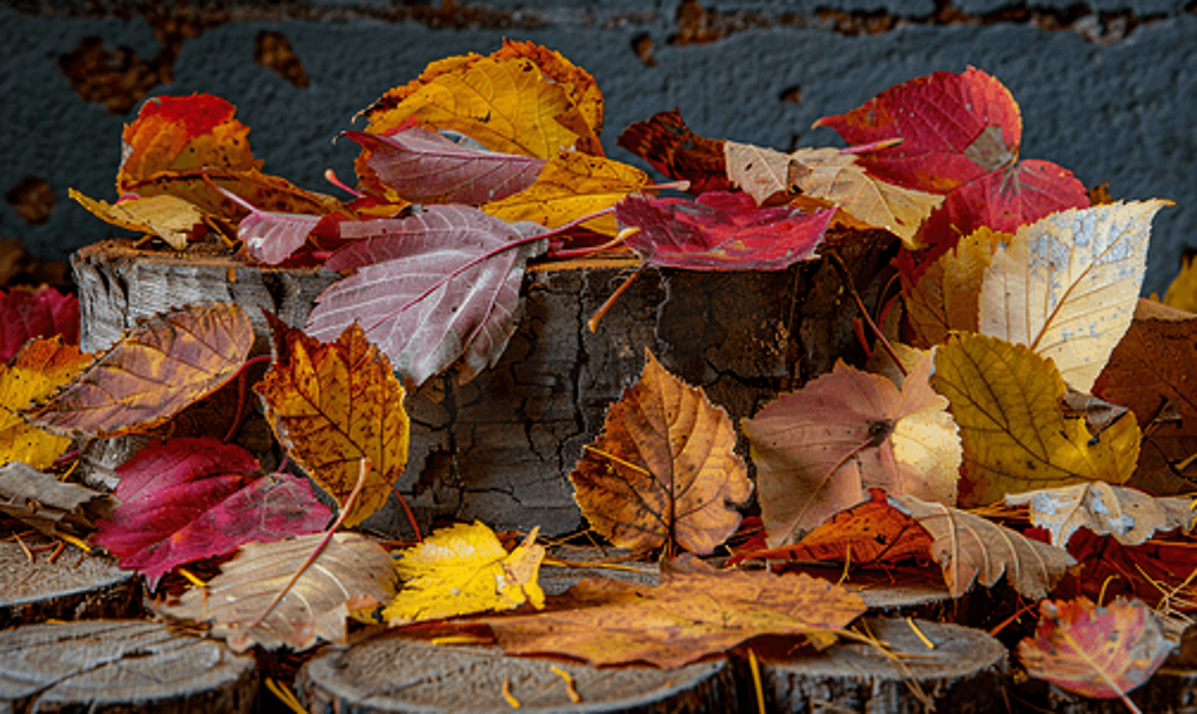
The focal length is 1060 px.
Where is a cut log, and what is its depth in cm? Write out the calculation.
Position in the image: (543, 360)
Edges: (86, 346), (857, 360)
Apparent size = sqrt((857 - 86)^2 + (360 - 346)^2) = 771 px
Physical size: about 30.8 cm
Depth = focal length * physical size / apparent size = 1060 * 30.8 / 771 = 42.3 cm
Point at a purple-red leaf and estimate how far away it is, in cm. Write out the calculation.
Position in the image: (429, 289)
Edges: (310, 315), (543, 248)
Apparent size = sqrt((543 - 310)^2 + (315 - 248)^2) = 242 px
Physical size: about 9.0 cm
Depth = focal length * physical size / apparent size = 1060 * 9.0 / 242 = 39.4 cm
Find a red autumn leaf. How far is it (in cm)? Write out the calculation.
Position in the image: (201, 505)
Edges: (98, 524), (312, 493)
Apparent size = sqrt((312 - 98)^2 + (524 - 493)^2) = 216 px
Physical size: about 8.0 cm
Depth = focal length * physical size / apparent size = 1060 * 8.0 / 216 = 39.3 cm
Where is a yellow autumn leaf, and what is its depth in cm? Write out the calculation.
Position in the image: (1022, 422)
Edges: (936, 365), (1124, 481)
Apparent size = sqrt((1124 - 936)^2 + (481 - 365)^2) = 221 px
Physical size: about 8.1 cm
Depth = focal length * physical size / apparent size = 1060 * 8.1 / 221 = 38.9 cm
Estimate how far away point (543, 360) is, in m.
0.42
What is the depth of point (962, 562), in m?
0.34
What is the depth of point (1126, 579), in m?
0.39
